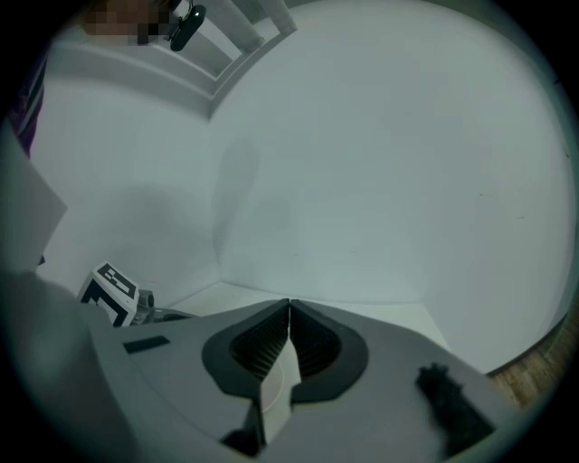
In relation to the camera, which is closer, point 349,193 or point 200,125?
point 349,193

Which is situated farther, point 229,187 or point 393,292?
point 229,187

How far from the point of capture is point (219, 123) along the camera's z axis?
495 mm

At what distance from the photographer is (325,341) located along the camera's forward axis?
6.1 centimetres

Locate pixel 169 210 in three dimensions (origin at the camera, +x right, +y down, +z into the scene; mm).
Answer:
(-460, -78, 418)

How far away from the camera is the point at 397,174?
0.281 metres

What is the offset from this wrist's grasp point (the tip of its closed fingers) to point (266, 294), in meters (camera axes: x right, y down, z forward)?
(-0.082, 0.184, 0.371)

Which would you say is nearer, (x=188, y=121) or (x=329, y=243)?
(x=329, y=243)

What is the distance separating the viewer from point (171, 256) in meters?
0.422

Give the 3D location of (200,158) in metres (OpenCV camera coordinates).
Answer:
(-0.415, -0.333, 0.522)

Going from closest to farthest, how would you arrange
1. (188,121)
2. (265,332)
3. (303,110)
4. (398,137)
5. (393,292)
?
1. (265,332)
2. (398,137)
3. (393,292)
4. (303,110)
5. (188,121)

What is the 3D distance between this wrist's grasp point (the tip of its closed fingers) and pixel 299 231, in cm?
31.3

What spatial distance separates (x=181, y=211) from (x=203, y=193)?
0.132 meters

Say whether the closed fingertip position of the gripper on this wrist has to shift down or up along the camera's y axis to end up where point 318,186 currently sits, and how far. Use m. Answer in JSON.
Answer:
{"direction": "up", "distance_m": 0.177}

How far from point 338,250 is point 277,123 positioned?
1.491 feet

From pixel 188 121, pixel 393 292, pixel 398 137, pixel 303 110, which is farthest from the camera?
pixel 188 121

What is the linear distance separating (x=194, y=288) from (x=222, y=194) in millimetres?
421

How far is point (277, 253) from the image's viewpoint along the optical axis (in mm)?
457

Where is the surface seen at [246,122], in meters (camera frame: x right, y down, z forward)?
(-0.171, -0.422, 0.437)

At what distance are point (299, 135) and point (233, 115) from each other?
35.0 cm

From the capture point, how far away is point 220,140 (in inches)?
19.76

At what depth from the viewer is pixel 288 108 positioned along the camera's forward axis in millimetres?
367

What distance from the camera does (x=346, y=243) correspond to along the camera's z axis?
361 mm

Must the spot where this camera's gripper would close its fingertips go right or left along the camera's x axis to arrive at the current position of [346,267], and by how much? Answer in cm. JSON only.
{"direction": "right", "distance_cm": 16.9}

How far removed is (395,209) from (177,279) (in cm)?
77.0

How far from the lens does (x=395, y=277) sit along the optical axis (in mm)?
312

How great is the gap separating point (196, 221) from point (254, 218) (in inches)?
11.25
